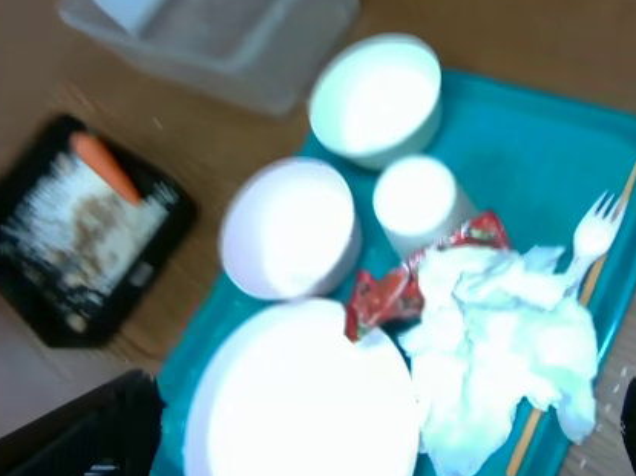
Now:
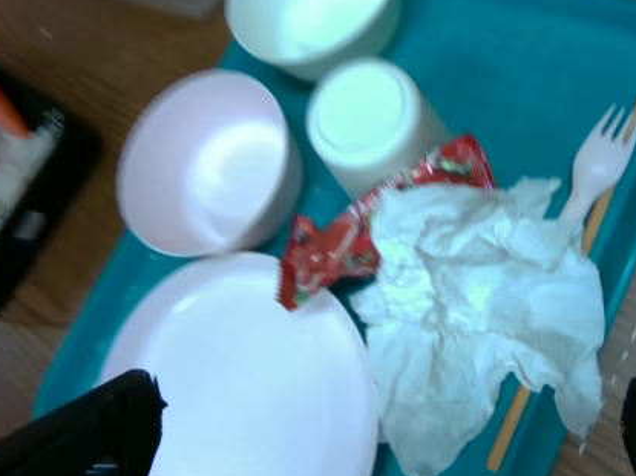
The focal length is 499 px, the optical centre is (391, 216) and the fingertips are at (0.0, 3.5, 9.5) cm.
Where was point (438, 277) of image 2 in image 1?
[468, 318]
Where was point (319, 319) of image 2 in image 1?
[373, 351]
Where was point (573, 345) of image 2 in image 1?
[574, 374]
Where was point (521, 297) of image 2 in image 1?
[533, 337]
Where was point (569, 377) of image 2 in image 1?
[570, 400]
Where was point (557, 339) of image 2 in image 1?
[560, 369]
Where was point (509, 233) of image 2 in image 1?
[522, 284]
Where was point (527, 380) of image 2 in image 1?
[537, 401]
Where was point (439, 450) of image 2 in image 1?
[467, 460]
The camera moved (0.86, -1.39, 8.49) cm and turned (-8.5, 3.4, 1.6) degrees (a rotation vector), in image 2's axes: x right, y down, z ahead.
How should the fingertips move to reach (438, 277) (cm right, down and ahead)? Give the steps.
In image 1: (468, 318)
Lens distortion: small
Corrected for the turn = (468, 318) rotated by (8.5, -3.4, -1.6) degrees = (438, 240)
Parallax in y = 240 - 277 = -37 px
Pixels from centre = 240 - 216 = 24 px
Depth = (focal length · move down - pixels from centre · move ahead) / parallax = (499 · (-1.39) - 24 · 8.49) / (-37) = (-693.61 - 203.76) / (-37) = -897.37 / (-37) = 24.3 cm
Right of the camera = (x - centre x) · depth / focal length = (438 - 391) · 24.3 / 499 = 2.3 cm
Down from the camera = (y - centre y) · depth / focal length = (277 - 216) · 24.3 / 499 = 3.0 cm
From the fingertips = (right, down, depth) - fingertips = (2.3, 3.0, 24.3) - (0.0, 3.5, 9.5) = (2.3, -0.5, 14.8) cm
If I closed now, would that point be between the fingertips? no
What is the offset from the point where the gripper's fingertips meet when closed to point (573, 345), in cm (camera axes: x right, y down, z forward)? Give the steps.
In image 1: (574, 374)
Lens distortion: small
Corrected for the turn = (574, 374) rotated by (8.5, -3.4, -1.6) degrees = (539, 289)
Parallax in y = 289 - 345 = -56 px
Pixels from centre = 289 - 216 = 73 px
Depth = (focal length · move down - pixels from centre · move ahead) / parallax = (499 · (-1.39) - 73 · 8.49) / (-56) = (-693.61 - 619.77) / (-56) = -1313.38 / (-56) = 23.5 cm
Right of the camera = (x - centre x) · depth / focal length = (573 - 391) · 23.5 / 499 = 8.6 cm
Down from the camera = (y - centre y) · depth / focal length = (345 - 216) · 23.5 / 499 = 6.1 cm
From the fingertips = (right, down, depth) - fingertips = (8.6, 6.1, 23.5) - (0.0, 3.5, 9.5) = (8.6, 2.6, 14.0) cm
If I closed now, would that point be between the fingertips? no
